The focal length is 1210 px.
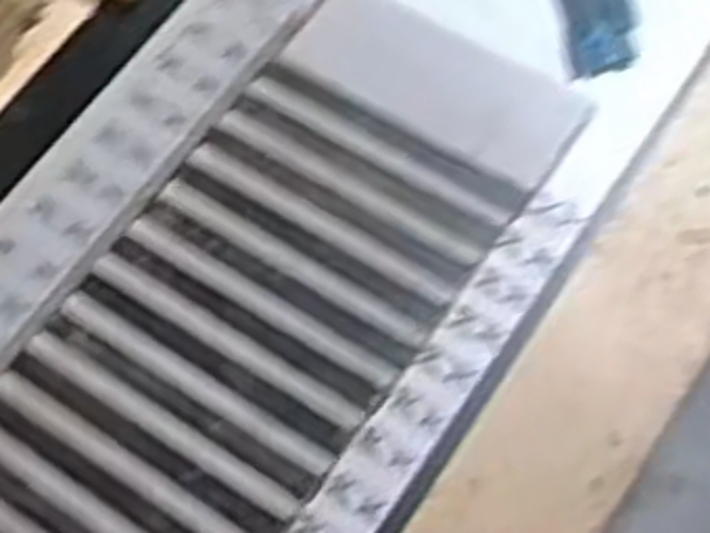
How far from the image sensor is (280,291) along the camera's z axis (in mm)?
713

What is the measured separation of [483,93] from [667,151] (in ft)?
0.43

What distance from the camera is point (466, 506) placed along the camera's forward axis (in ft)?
2.26

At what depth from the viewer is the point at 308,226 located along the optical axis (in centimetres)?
73.5

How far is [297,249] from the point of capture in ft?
2.38

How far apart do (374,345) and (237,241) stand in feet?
0.34

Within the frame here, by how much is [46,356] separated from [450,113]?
0.29m

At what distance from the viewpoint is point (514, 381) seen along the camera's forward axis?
701mm

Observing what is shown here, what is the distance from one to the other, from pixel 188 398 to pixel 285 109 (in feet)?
0.67

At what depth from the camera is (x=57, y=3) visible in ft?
2.79

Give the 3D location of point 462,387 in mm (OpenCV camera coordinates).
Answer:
(61, 70, 702)

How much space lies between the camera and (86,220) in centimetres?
69.8

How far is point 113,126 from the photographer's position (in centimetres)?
74.3

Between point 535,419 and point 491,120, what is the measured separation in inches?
7.33

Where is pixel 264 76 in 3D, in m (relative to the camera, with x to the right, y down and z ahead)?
(-0.060, -0.123, 0.792)

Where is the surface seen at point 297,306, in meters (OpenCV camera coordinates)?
(-0.034, 0.024, 0.711)

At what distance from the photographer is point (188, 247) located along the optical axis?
0.72 metres

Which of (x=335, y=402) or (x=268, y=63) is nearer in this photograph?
(x=335, y=402)

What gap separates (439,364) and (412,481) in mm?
71

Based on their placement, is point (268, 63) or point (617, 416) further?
point (268, 63)
